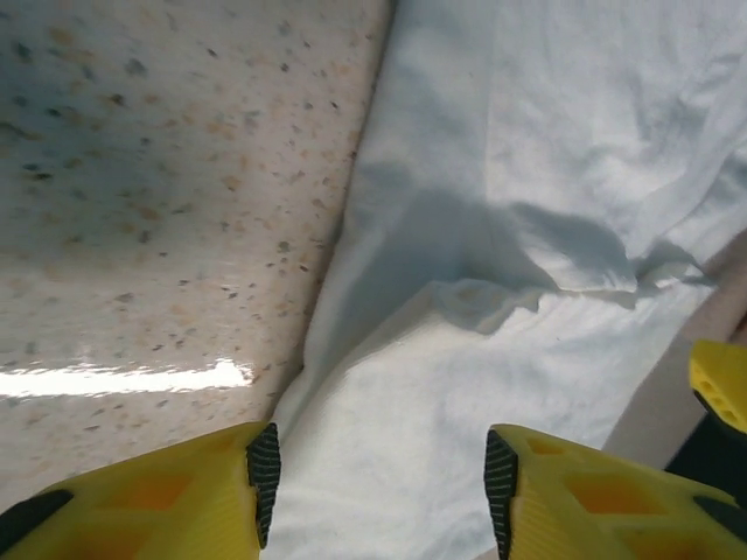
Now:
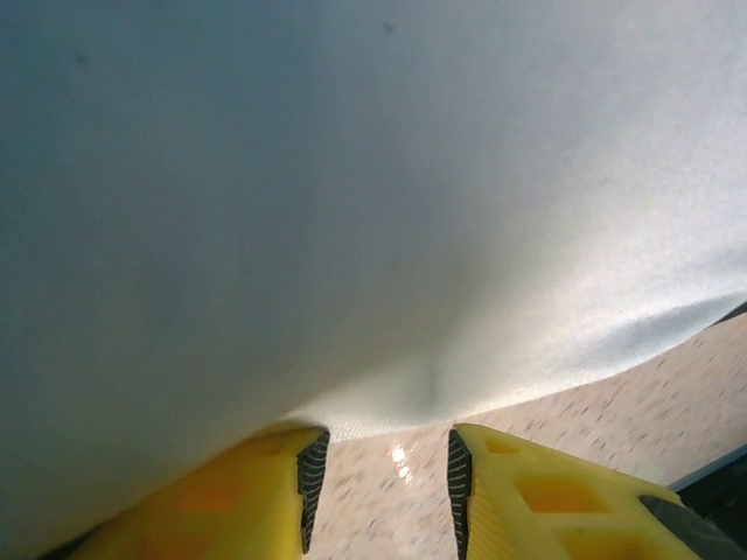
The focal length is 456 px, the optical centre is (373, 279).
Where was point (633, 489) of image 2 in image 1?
on the gripper
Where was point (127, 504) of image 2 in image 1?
on the gripper
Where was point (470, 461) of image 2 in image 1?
on the gripper
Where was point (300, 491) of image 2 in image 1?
on the gripper
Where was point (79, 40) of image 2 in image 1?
out of view
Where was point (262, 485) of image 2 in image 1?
on the gripper
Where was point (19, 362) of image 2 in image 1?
out of view
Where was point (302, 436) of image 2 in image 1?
on the gripper
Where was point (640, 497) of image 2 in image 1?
on the gripper
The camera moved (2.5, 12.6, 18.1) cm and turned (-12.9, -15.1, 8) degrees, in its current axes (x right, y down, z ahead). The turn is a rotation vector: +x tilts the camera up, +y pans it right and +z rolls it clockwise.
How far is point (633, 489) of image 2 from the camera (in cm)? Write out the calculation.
Same point in image 1: it moves with the camera, so can't triangulate
Depth ≈ 6.3 cm
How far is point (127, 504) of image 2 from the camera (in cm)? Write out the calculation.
Same point in image 1: it moves with the camera, so can't triangulate
Depth ≈ 6.0 cm
